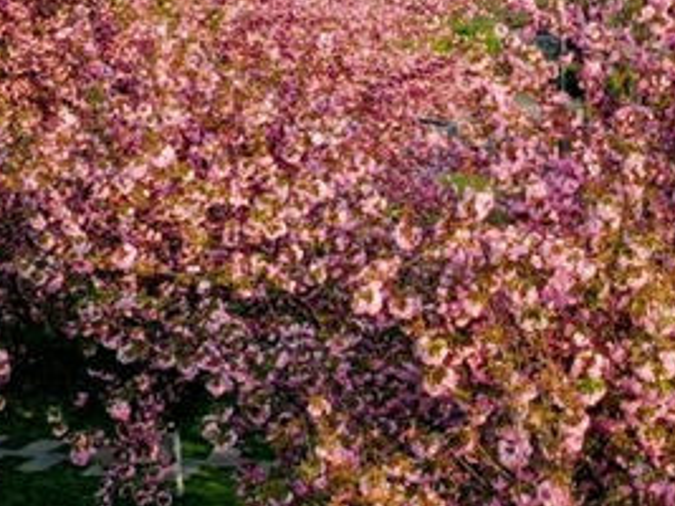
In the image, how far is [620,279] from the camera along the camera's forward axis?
823 centimetres

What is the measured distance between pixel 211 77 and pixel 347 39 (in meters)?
7.05

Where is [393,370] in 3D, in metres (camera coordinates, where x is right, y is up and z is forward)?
(0.35, -0.74, 9.58)

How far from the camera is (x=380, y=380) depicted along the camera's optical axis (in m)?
9.90

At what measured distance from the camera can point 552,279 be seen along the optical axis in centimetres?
830

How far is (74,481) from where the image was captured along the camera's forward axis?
56.2 feet

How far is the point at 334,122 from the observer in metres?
11.2

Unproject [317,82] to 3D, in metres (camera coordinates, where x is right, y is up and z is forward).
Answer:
(-0.21, 1.74, 15.25)

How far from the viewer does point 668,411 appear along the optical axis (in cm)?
838

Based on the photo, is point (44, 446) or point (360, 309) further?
point (44, 446)

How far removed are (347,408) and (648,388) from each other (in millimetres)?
2238

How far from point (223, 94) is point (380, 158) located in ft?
8.56

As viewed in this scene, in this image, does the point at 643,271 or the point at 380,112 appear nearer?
the point at 643,271

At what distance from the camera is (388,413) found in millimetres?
9832

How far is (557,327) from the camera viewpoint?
854 cm

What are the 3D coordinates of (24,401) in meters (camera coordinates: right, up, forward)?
(-4.13, -1.94, 19.85)

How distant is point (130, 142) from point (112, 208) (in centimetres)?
102

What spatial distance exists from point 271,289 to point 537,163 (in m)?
2.21

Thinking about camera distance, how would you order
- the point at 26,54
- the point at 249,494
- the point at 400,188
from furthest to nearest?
the point at 26,54
the point at 400,188
the point at 249,494

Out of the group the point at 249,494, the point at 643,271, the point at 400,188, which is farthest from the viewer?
the point at 400,188

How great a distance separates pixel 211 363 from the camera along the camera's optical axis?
36.0 feet

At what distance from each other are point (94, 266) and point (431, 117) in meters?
10.3

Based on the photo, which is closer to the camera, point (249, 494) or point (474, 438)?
point (474, 438)
